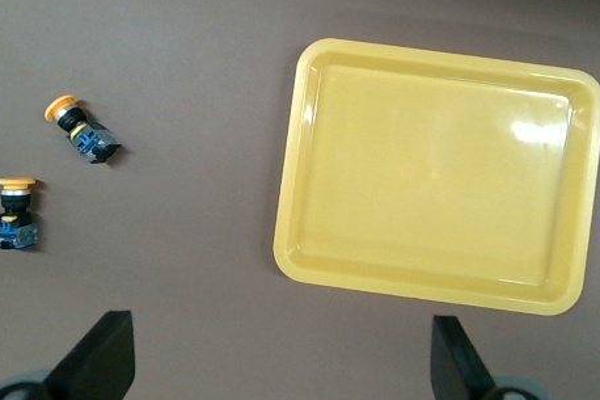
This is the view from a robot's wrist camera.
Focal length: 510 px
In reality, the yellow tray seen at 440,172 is 13.0 inches wide.
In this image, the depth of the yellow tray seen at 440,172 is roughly 22.4 inches.
